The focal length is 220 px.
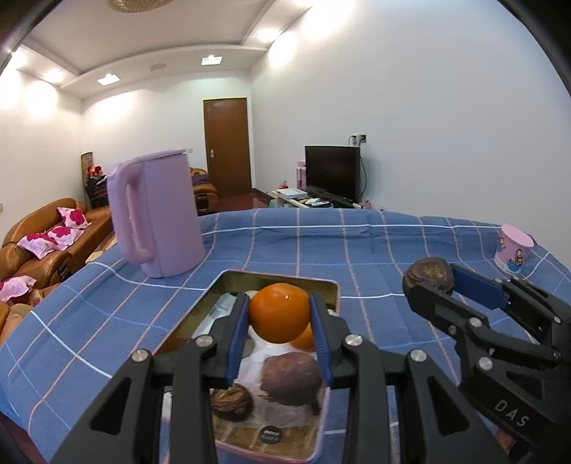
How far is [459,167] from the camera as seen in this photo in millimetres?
843

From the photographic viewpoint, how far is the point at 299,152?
98.95 inches

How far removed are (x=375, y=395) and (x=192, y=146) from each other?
437.9cm

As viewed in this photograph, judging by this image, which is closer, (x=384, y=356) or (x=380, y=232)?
(x=384, y=356)

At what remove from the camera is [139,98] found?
2.78 meters

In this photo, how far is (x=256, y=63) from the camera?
304.5 centimetres

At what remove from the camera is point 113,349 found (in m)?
0.19

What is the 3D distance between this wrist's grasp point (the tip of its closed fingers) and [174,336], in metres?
0.13

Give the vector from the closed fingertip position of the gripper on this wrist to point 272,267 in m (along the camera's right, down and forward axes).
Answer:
(-0.012, 0.005, 0.236)

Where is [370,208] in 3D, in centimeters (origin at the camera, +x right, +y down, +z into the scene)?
(66.5, -25.9, 148.4)

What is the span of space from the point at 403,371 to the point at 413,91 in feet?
5.13

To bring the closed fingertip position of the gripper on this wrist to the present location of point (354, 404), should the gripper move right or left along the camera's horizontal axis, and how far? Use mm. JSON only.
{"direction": "right", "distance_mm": 23}

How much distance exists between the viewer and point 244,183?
4.38 metres

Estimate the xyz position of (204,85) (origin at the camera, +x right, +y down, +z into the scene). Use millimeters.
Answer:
(-1452, -3077, 3228)

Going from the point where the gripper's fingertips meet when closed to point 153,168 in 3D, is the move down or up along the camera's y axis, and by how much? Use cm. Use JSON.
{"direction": "up", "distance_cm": 15.1}

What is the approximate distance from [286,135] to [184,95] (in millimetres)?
2373

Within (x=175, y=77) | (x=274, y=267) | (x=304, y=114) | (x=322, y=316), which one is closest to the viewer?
(x=322, y=316)

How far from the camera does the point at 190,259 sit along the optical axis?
374 mm

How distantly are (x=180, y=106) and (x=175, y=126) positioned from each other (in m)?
0.41

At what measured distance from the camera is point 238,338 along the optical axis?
0.281 ft

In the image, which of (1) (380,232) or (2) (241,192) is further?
(2) (241,192)

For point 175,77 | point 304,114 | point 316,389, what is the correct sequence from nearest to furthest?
point 316,389, point 304,114, point 175,77

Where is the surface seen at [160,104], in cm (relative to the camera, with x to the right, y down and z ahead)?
(-222.1, -261.5, 303.1)

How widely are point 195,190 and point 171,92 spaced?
2222mm

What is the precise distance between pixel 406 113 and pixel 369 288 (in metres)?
1.38

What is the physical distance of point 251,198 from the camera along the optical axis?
13.496 feet

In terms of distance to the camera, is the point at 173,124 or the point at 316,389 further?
the point at 173,124
